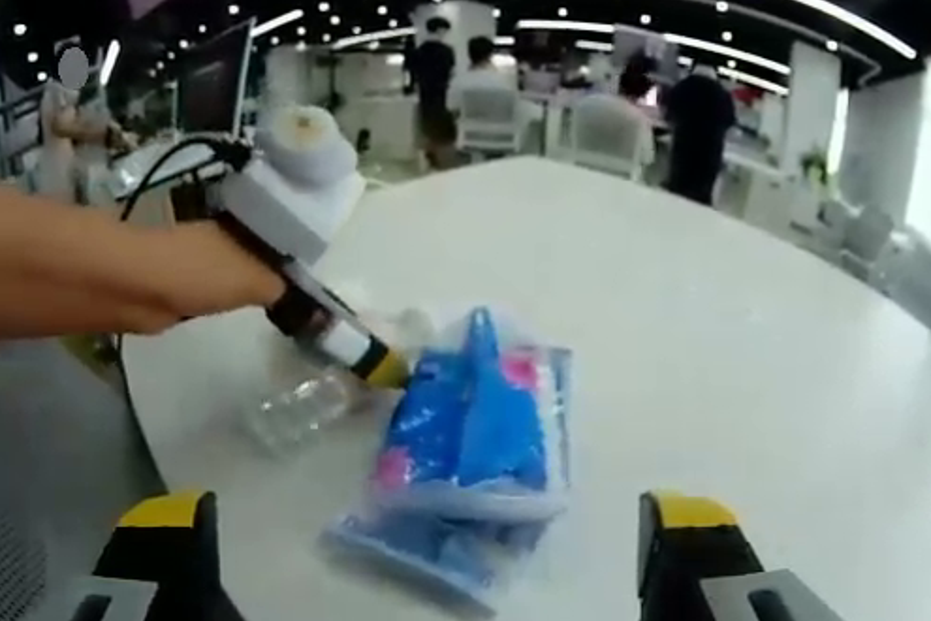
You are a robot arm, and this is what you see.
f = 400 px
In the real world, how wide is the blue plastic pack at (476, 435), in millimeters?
108 millimeters
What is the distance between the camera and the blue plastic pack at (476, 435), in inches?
8 inches
